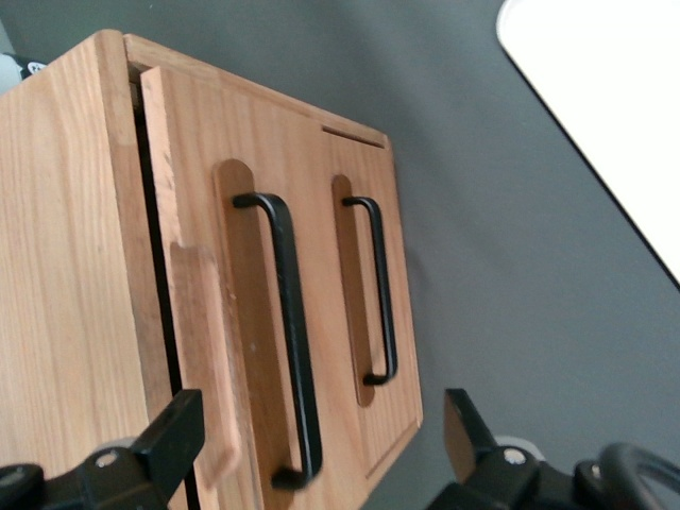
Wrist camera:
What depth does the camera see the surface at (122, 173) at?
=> 20 centimetres
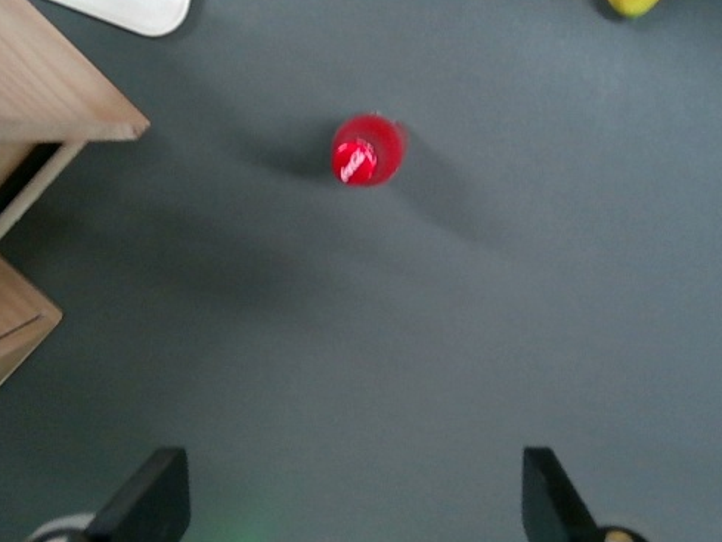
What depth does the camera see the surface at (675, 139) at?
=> 50 centimetres
